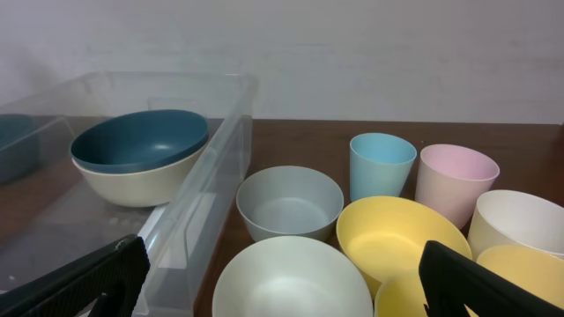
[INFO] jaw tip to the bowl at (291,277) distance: 8 inches
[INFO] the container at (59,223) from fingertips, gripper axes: 11 inches to the left, 6 inches down and 8 inches forward
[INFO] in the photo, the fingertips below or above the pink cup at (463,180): below
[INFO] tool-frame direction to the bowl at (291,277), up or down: down
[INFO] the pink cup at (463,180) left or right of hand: right
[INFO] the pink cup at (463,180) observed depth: 11 inches
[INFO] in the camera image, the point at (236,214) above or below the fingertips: above
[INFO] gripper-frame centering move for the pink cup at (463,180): 7 inches to the right and 3 inches down
